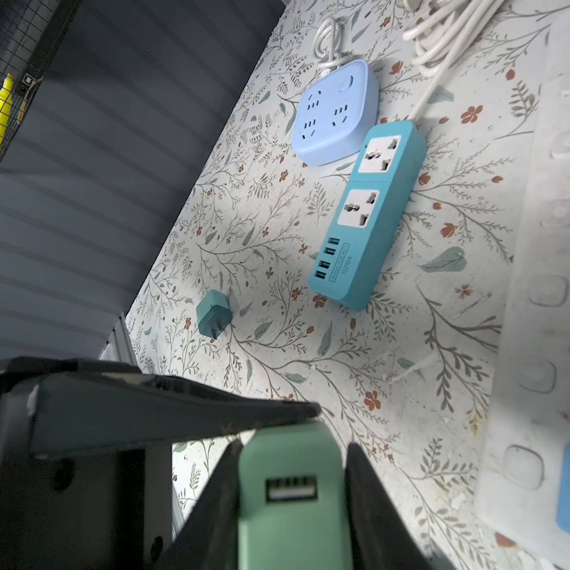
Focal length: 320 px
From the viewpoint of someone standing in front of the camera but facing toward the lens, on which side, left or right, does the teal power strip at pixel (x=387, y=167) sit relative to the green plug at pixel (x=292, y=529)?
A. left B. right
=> A. left
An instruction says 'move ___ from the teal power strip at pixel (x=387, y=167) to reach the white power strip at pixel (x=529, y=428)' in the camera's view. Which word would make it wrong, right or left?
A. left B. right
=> A. left
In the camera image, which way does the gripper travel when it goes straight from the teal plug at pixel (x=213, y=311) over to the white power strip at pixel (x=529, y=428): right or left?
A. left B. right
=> B. right
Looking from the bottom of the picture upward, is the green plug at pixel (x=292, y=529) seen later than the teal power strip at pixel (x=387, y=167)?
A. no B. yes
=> A. no
